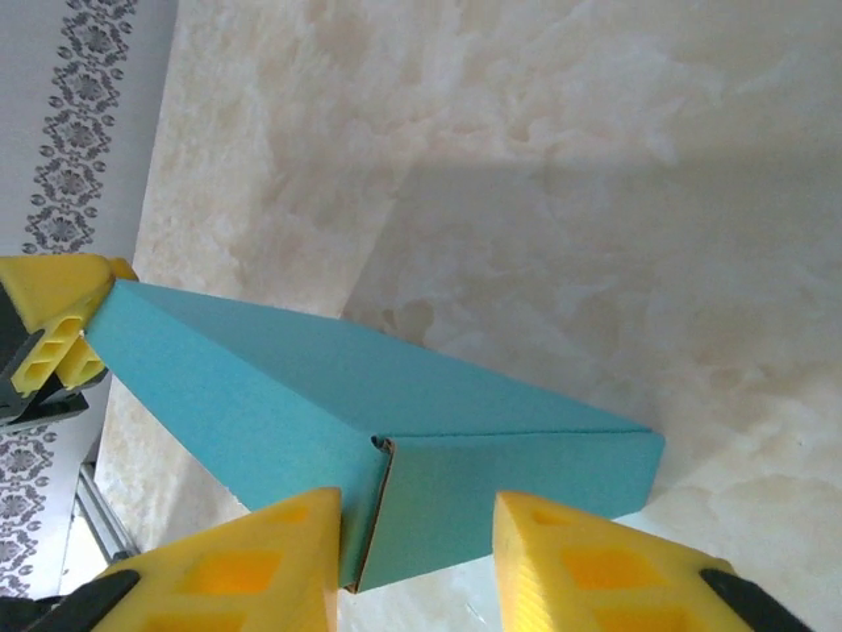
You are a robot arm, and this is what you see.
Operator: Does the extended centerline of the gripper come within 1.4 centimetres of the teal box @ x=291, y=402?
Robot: No.
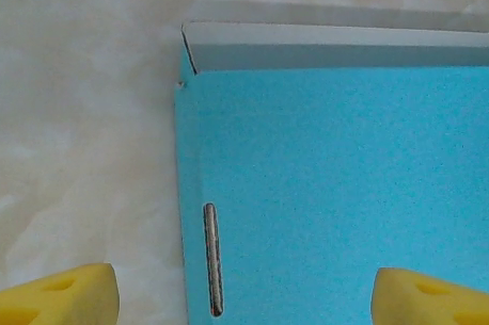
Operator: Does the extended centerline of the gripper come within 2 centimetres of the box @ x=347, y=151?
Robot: No.
